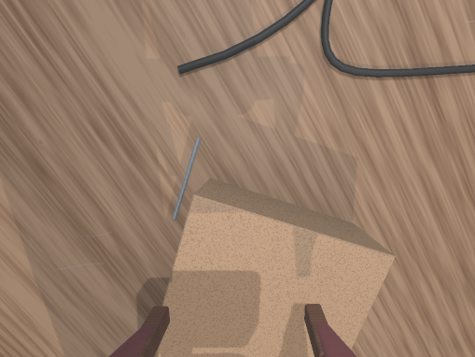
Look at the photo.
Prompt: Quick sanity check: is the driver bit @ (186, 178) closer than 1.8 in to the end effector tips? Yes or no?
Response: no

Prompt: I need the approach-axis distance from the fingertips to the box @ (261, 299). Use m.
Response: 0.017 m

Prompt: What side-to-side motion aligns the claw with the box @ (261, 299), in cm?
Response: 1.3 cm right

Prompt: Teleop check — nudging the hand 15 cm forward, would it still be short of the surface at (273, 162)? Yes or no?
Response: no

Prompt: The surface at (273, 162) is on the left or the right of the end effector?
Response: right

